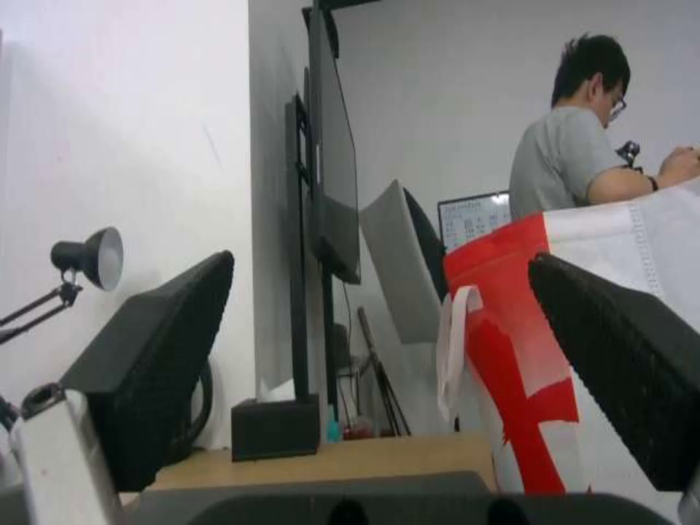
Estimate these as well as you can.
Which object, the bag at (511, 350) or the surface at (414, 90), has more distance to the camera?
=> surface at (414, 90)
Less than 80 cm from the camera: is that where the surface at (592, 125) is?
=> no
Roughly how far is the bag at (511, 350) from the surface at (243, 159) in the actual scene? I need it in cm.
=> 91.9
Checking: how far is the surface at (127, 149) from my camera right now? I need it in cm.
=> 112.7
